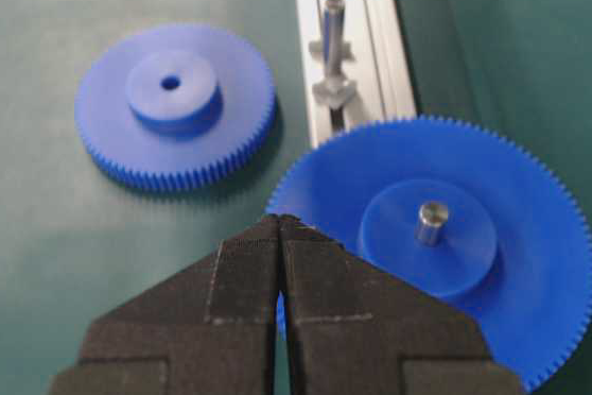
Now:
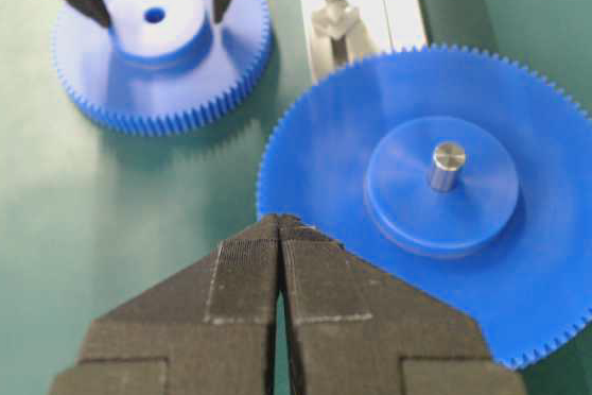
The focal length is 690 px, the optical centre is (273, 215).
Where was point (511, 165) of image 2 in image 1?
[491, 223]
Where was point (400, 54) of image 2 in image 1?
[392, 123]
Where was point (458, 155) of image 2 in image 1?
[442, 213]
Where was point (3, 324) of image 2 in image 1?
[17, 360]
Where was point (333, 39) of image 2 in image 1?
[332, 109]
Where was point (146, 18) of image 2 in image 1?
[163, 85]
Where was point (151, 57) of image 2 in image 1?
[165, 120]
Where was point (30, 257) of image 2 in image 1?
[45, 299]
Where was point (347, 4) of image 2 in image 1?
[345, 78]
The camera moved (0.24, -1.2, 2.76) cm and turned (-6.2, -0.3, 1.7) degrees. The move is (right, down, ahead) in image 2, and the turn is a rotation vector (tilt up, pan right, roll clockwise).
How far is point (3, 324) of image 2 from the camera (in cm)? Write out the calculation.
In image 1: (17, 360)
Lens distortion: small
With the camera's turn undone = (17, 360) rotated by (6.2, 0.3, -1.7) degrees = (29, 291)
Shift in y = 291 - 324 = -33 px
Pixels from centre = 291 - 215 = 76 px
Depth = (focal length · move down - pixels from centre · move ahead) / shift = (690 · (-1.2) - 76 · 2.76) / (-33) = (-828 - 209.76) / (-33) = -1037.76 / (-33) = 31.4 cm
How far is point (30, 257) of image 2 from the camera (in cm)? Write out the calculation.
In image 1: (45, 299)
Lens distortion: small
With the camera's turn undone = (45, 299) rotated by (6.2, 0.3, -1.7) degrees = (52, 230)
Shift in y = 230 - 257 = -27 px
Pixels from centre = 230 - 215 = 15 px
Depth = (focal length · move down - pixels from centre · move ahead) / shift = (690 · (-1.2) - 15 · 2.76) / (-27) = (-828 - 41.4) / (-27) = -869.4 / (-27) = 32.2 cm
